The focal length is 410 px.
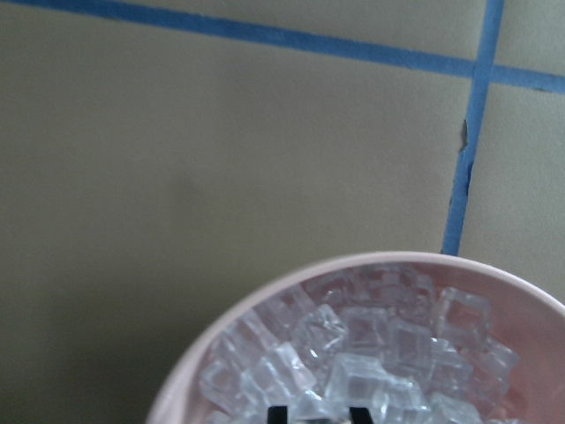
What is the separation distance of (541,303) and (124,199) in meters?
0.21

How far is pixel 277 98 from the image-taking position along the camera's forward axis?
237mm

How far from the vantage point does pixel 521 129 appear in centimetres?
24.3

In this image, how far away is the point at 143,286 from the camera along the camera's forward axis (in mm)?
245

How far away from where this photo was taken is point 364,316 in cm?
19.6

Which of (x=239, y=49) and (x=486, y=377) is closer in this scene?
(x=486, y=377)

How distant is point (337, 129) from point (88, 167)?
0.481ft

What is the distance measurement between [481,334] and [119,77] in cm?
23.8

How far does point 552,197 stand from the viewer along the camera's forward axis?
247 millimetres

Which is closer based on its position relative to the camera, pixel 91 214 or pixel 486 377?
pixel 486 377

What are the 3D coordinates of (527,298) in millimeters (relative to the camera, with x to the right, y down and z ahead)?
(99, 36, 166)

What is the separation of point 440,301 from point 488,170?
92mm

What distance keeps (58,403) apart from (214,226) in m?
0.14

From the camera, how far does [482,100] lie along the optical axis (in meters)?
0.24

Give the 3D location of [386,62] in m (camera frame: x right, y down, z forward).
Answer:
(0.059, -0.086, 0.237)

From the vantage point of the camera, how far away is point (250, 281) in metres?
0.25

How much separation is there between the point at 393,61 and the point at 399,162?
0.06m

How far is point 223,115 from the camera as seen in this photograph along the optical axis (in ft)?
0.78

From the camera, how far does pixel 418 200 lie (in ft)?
0.80

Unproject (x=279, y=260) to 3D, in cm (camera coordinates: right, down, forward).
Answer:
(-0.3, 3.0, 24.6)

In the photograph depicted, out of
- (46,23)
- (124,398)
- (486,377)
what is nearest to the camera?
(486,377)

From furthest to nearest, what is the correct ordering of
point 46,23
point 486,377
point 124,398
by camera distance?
point 124,398 > point 46,23 > point 486,377

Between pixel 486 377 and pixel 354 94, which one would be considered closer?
pixel 486 377
